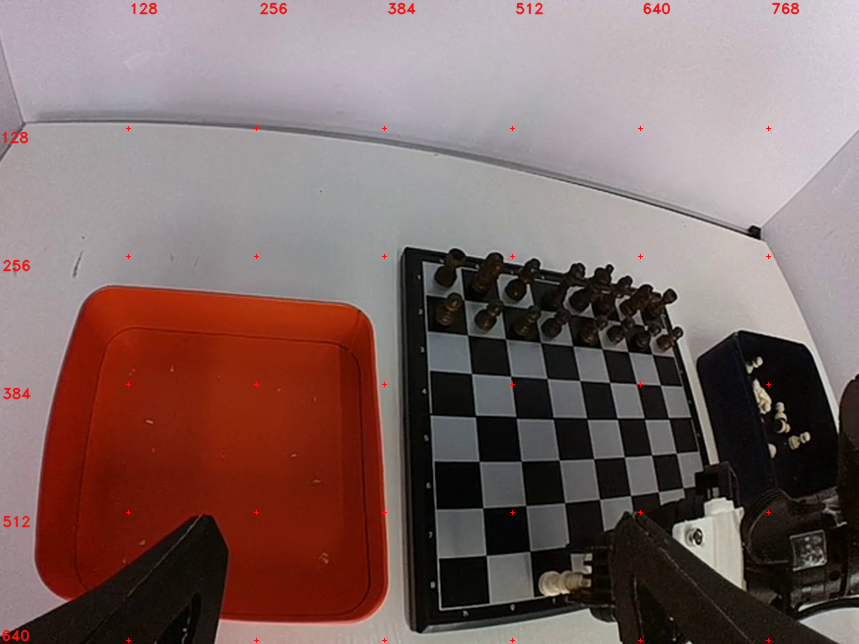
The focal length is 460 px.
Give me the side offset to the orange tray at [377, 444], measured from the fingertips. 21 mm left
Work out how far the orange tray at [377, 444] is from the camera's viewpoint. approximately 239 mm
